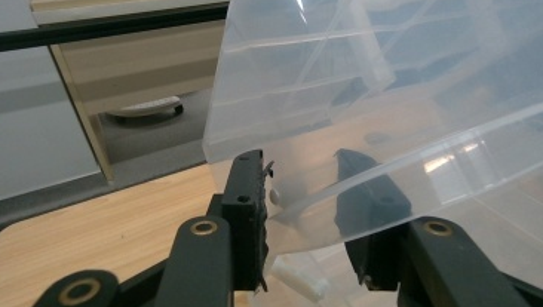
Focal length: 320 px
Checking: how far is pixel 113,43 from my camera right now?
About 1.194 meters
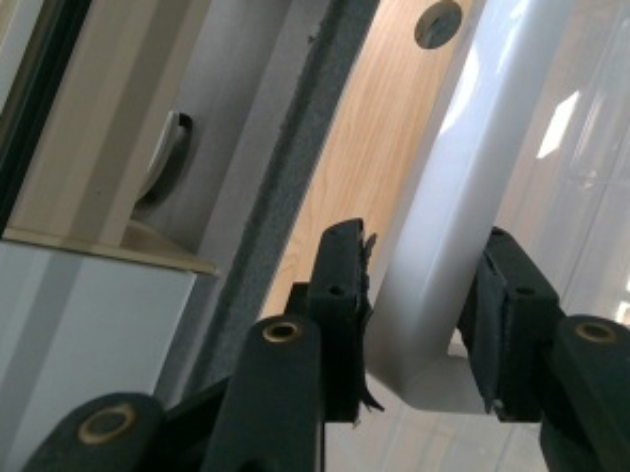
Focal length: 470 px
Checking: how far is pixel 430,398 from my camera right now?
About 0.090 meters
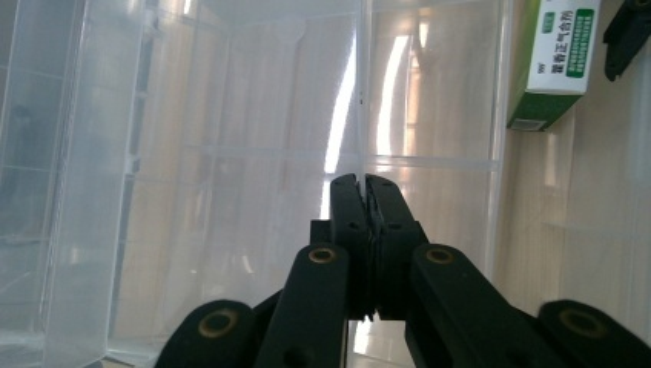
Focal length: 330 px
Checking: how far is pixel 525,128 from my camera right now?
About 0.250 meters
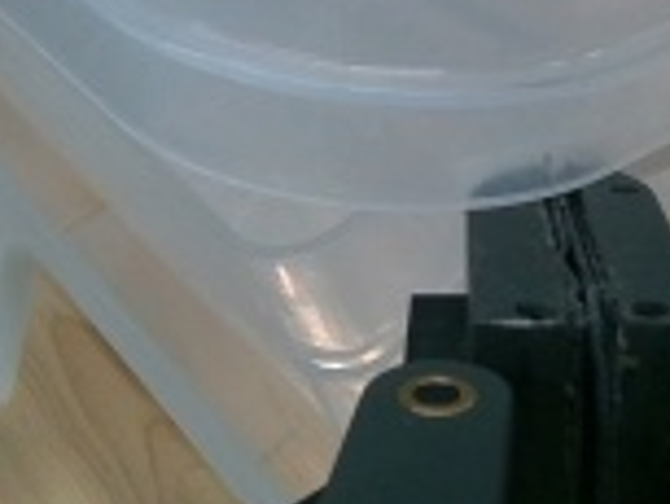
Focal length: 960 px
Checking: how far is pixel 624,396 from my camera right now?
About 0.078 meters
